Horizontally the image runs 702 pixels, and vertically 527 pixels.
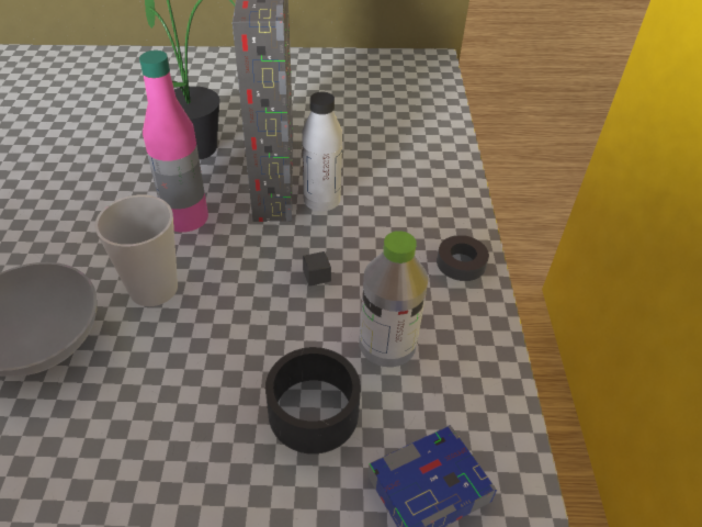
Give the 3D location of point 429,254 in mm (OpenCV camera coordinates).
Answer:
(98, -12, 806)

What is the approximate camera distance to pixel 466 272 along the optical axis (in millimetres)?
765

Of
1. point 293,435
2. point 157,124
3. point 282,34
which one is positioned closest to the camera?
point 293,435

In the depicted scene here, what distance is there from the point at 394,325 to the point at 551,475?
0.658ft

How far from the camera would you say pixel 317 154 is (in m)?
0.789

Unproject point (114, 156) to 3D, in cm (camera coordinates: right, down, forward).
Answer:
(-35.2, -16.0, 92.7)

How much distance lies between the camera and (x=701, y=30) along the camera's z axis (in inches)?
38.74

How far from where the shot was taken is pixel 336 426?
0.585 meters

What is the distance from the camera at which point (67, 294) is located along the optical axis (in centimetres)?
71.5

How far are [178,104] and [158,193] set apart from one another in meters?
0.125

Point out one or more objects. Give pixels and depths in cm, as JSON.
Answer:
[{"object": "bottle", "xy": [321, 154], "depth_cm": 78.9}, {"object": "block", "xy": [316, 268], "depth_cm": 74.4}]

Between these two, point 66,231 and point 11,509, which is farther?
point 66,231

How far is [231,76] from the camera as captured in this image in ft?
3.592

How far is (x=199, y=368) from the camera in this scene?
67.3 centimetres

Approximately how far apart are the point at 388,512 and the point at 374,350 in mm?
164

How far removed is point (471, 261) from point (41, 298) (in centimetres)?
50.8

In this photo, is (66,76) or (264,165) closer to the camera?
(264,165)

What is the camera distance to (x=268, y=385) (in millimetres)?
606
